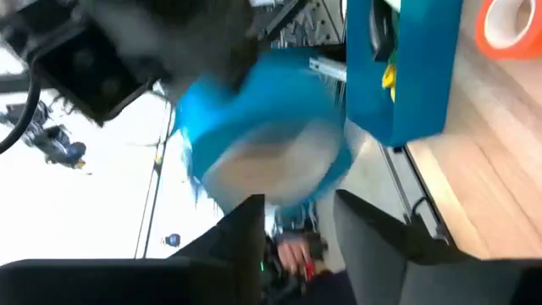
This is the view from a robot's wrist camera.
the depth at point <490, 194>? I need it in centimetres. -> 27 centimetres
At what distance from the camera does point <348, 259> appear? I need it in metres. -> 0.09 metres
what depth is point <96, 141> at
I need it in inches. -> 116 inches
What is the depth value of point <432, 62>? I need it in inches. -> 12 inches
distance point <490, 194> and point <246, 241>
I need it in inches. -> 12 inches
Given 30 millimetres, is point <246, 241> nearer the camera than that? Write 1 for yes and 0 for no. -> 0
